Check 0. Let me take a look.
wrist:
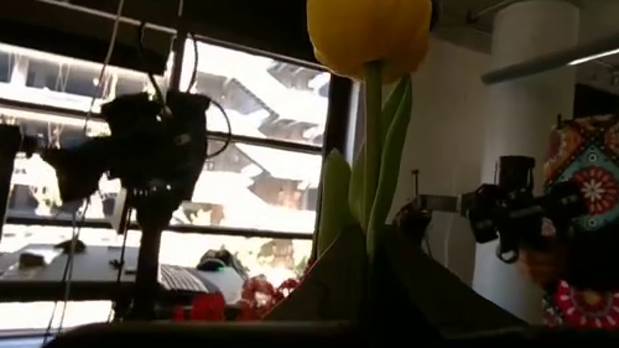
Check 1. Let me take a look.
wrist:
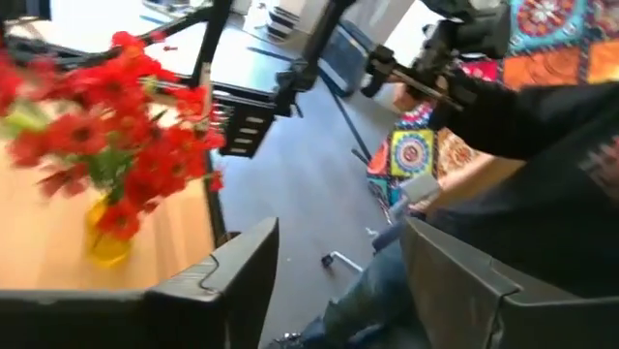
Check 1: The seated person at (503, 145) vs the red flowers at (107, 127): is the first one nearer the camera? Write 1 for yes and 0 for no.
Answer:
0
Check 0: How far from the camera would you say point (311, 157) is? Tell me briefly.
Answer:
About 3.91 m from the camera.
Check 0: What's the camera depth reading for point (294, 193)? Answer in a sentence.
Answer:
The depth is 3.86 m.
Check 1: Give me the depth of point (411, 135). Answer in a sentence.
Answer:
Point (411, 135) sits about 2.06 m away.
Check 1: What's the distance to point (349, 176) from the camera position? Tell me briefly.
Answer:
About 2.45 m.
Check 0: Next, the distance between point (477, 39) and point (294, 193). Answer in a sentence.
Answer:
It comes to 2.20 m.
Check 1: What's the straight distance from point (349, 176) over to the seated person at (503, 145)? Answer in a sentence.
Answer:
It's about 1.96 m.
